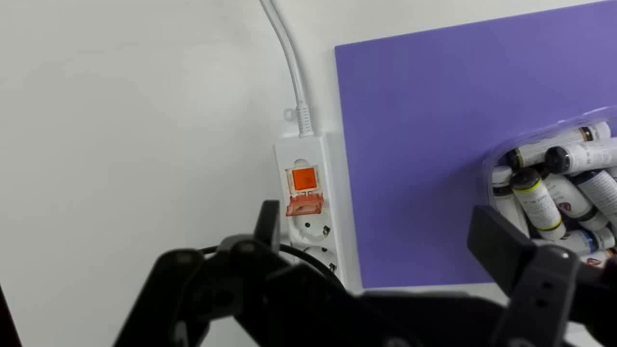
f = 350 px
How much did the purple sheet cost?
The photo doesn't show what the purple sheet cost, so I can't tell.
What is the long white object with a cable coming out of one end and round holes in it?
A power strip
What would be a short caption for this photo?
Robot gripper above a table with a power strip and small bottles
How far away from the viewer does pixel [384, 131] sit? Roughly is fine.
Maybe 35 centimeters.
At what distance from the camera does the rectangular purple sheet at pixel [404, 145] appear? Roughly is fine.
Around 35 centimeters.
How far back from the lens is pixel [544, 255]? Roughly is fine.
That's 11 centimeters.
